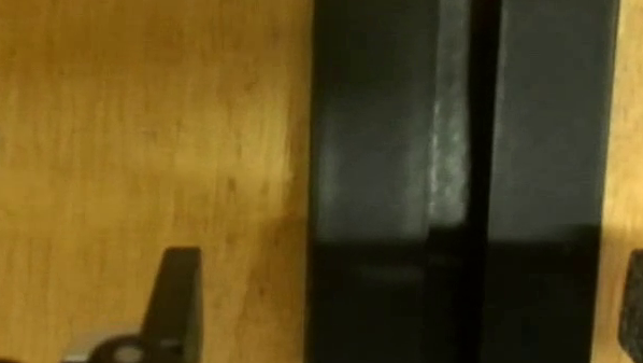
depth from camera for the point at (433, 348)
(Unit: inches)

7.2 in.

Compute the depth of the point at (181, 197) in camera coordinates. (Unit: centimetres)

18.2 cm.

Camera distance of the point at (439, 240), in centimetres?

18.0 cm.

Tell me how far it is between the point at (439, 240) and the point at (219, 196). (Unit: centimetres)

5.1 cm.

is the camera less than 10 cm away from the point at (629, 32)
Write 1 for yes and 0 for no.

0

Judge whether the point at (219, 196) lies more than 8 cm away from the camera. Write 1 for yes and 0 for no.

1

